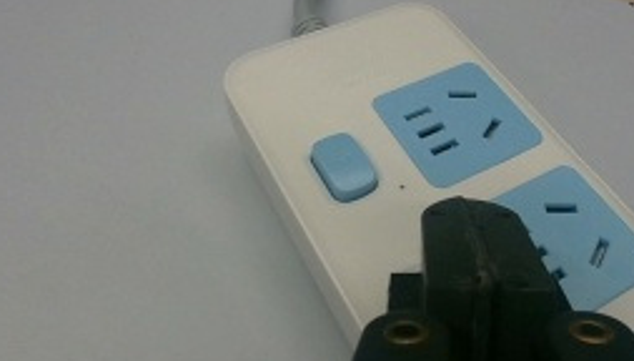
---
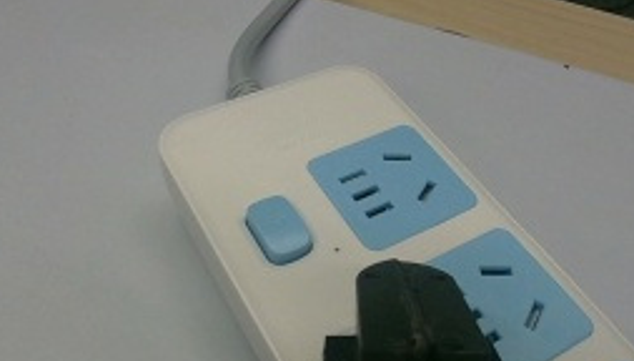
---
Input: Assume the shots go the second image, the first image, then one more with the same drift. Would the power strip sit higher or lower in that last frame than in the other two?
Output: Higher.
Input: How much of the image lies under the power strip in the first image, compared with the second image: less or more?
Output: More.
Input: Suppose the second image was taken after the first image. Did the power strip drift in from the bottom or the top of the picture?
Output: The top.
